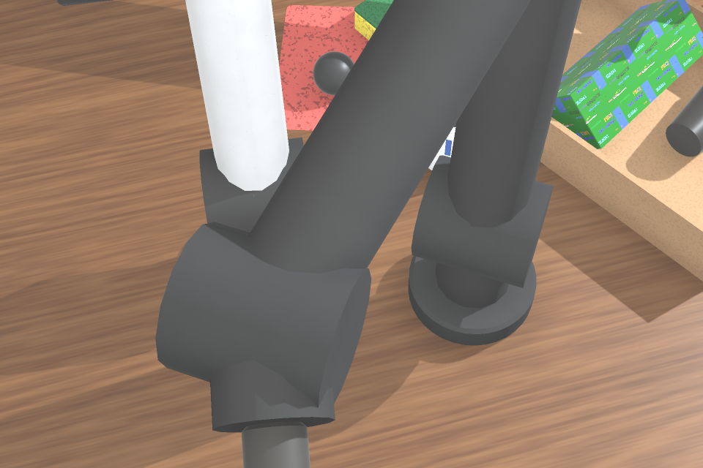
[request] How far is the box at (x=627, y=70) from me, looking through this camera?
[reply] roughly 116.5 centimeters
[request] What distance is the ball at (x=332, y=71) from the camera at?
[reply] roughly 122.2 centimeters
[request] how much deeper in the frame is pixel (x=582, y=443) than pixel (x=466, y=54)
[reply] roughly 36.8 centimeters
